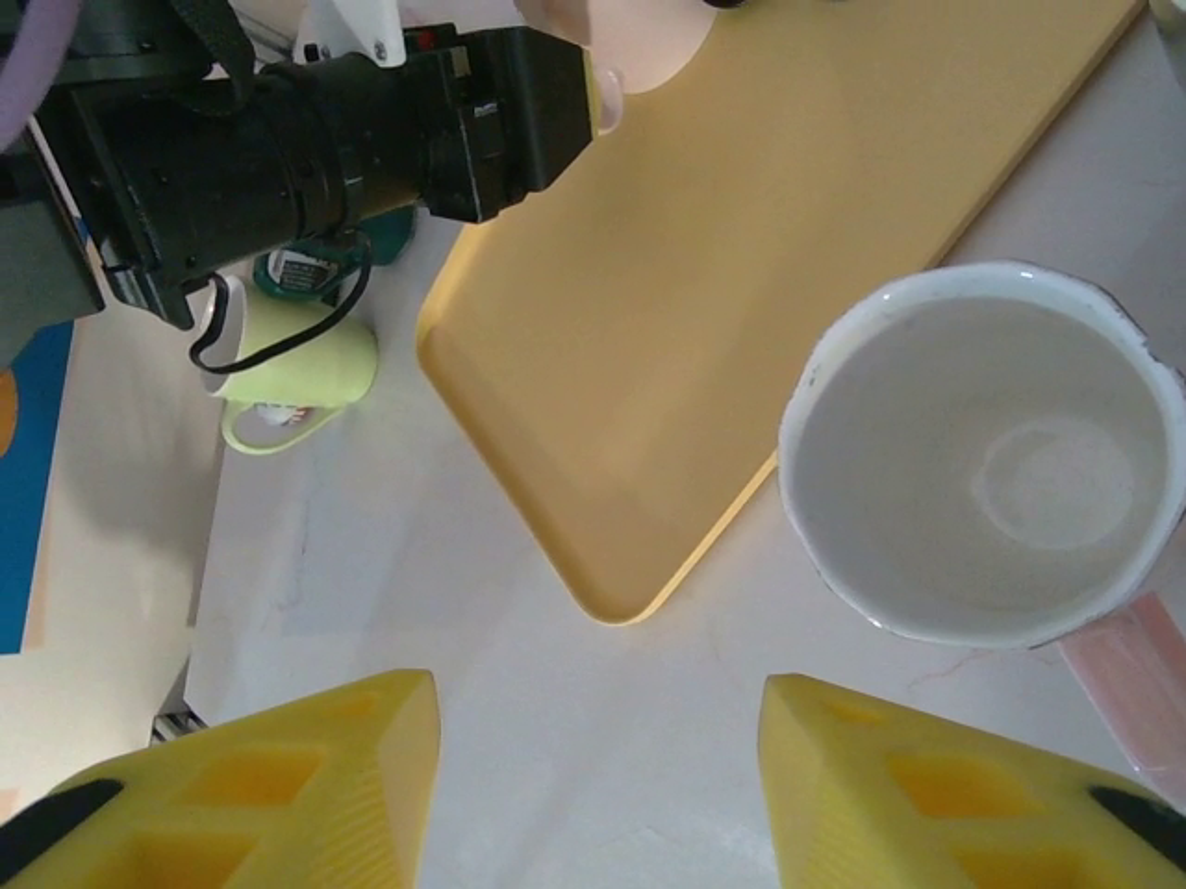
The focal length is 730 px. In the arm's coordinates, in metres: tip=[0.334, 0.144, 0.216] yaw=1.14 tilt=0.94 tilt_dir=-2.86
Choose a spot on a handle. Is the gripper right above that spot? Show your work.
Handle: pixel (1125, 658)
Spot straight below the gripper: (1003, 629)
Offset right in the image ≈ 0.044 m
Offset up in the image ≈ 0.000 m
Image right, in the arm's axes = (cos(yaw), sin(yaw)) = (cos(1.14), sin(1.14)) = (0.418, 0.909)
Image up, in the arm's axes = (-sin(yaw), cos(yaw)) = (-0.909, 0.418)
Move = offset right * image right + offset up * image up = 0.044 * (0.418, 0.909) + 0.000 * (-0.909, 0.418) = (0.018, 0.040) m
Goal = tip + move = (0.334, 0.144) + (0.018, 0.040) = (0.352, 0.184) m
Length of the move = sqrt(0.018^2 + 0.040^2) = 0.044 m
Lined up (within 0.02 m)? 0.044 >= 0.02, so no
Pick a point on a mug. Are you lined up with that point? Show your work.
Mug: pixel (983, 436)
Spot straight below the gripper: (1003, 629)
Offset right in the image ≈ -0.001 m
Offset up in the image ≈ 0.066 m
Image right, in the arm's axes = (cos(yaw), sin(yaw)) = (cos(1.14), sin(1.14)) = (0.418, 0.909)
Image up, in the arm's axes = (-sin(yaw), cos(yaw)) = (-0.909, 0.418)
Move = offset right * image right + offset up * image up = -0.001 * (0.418, 0.909) + 0.066 * (-0.909, 0.418) = (-0.060, 0.027) m
Goal = tip + move = (0.334, 0.144) + (-0.060, 0.027) = (0.274, 0.171) m
Length of the move = sqrt((-0.060)^2 + 0.027^2) = 0.066 m
Lined up (within 0.02 m)? 0.066 >= 0.02, so no
